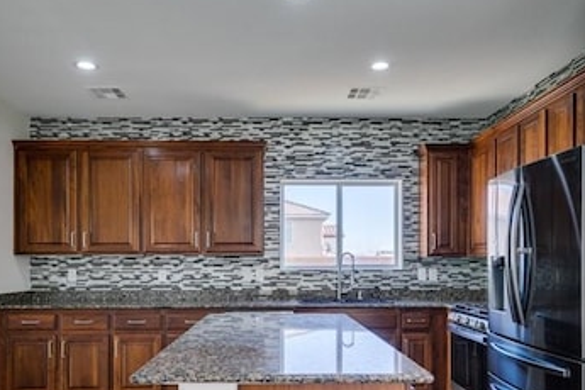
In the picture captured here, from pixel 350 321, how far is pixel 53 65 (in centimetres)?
273

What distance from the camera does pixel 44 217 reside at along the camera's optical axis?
491cm

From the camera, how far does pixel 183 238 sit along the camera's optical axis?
4943mm

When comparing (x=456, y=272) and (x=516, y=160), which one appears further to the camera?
(x=456, y=272)

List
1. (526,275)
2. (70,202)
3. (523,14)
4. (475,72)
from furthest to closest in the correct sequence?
(70,202), (475,72), (523,14), (526,275)

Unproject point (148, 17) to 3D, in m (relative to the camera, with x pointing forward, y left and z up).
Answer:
(3.15, 0.82, 0.99)

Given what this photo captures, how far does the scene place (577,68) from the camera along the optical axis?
3.88 meters

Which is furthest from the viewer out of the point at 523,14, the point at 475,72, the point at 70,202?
the point at 70,202

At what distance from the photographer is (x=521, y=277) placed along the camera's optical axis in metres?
2.65

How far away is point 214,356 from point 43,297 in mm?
3448

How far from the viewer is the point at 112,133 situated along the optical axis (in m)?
5.29

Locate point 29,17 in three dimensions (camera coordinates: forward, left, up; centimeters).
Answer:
(314, 149, 99)

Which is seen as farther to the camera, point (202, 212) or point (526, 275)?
point (202, 212)

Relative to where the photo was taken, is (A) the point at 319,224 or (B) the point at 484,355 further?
(A) the point at 319,224

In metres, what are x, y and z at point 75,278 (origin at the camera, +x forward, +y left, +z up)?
(5.14, 2.14, -0.83)

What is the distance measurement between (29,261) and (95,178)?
1.10 meters

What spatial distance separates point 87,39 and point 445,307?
3.43 m

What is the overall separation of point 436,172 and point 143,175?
274cm

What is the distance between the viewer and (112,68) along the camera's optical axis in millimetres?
3942

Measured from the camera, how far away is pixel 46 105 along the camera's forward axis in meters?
4.88

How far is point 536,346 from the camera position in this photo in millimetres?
2480

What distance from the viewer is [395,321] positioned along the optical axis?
4.55 meters

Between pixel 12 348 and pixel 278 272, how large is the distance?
2478 millimetres
